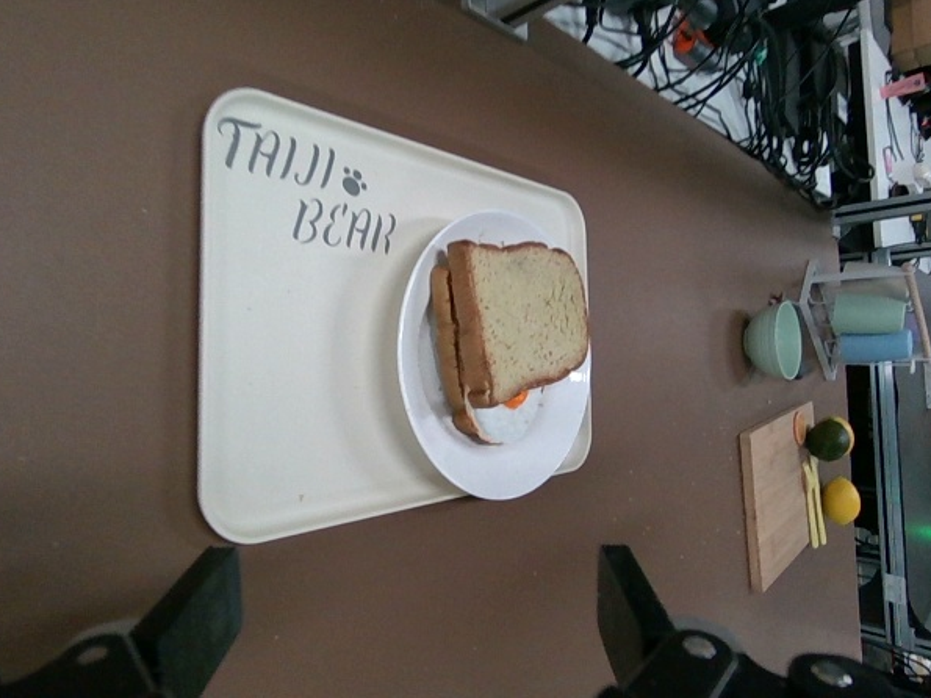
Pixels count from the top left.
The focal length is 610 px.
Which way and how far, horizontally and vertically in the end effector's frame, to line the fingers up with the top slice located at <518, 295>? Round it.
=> The gripper should go 5 cm right and 6 cm up.
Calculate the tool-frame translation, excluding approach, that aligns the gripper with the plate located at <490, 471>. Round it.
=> To line the gripper up with the plate located at <490, 471> in its own frame, it should move 3 cm right and 8 cm down.
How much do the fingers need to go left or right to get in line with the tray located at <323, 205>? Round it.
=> 8 cm left, roughly.
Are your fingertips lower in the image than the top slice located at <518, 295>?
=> Yes.
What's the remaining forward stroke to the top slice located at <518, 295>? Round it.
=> Around 28 cm to go.
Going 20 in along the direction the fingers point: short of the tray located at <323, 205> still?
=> no
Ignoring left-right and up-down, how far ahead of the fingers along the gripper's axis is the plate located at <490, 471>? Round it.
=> Around 31 cm forward.
